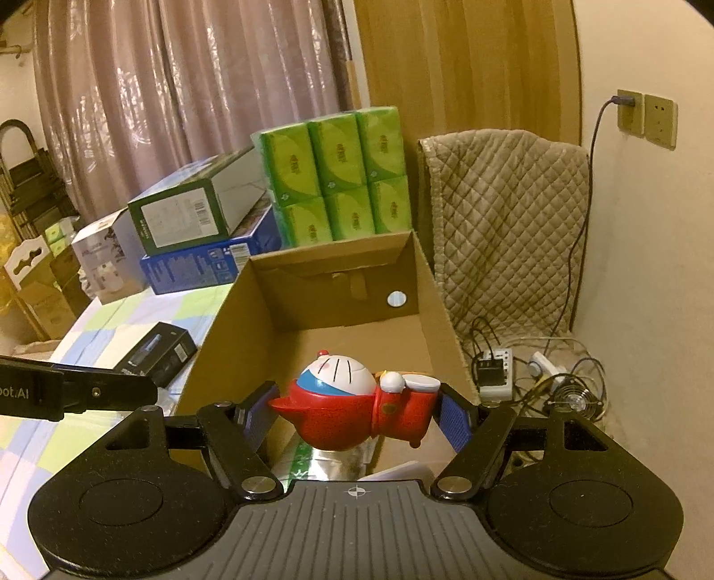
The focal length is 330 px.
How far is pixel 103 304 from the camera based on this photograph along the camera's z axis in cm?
65.8

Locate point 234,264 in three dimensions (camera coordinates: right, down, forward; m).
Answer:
(-0.229, -0.084, 0.600)

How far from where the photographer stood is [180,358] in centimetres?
44.7

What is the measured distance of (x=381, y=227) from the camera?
628 millimetres

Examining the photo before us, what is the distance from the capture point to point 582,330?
756 millimetres

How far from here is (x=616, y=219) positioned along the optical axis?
0.55 m

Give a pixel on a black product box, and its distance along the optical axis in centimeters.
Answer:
(156,353), 42.1 centimeters

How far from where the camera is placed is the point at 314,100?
1251mm

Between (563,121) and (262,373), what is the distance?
807 mm

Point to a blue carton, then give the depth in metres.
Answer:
(195, 266), 0.602 metres

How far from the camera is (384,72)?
1.793 ft

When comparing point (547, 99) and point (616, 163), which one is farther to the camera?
point (547, 99)

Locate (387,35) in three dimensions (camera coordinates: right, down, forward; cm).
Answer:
(6.2, -54.3, 49.5)

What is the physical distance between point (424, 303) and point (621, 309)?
54.6cm

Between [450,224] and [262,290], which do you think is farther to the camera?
[450,224]

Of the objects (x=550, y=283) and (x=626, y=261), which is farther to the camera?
(x=550, y=283)

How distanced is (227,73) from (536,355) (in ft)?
5.31

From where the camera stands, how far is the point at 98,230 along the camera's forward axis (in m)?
0.56

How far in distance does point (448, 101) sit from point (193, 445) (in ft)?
2.37

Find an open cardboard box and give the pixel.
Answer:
(430, 311)

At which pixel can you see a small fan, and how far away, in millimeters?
(576, 399), 598 millimeters

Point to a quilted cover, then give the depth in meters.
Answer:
(504, 222), 0.670 meters
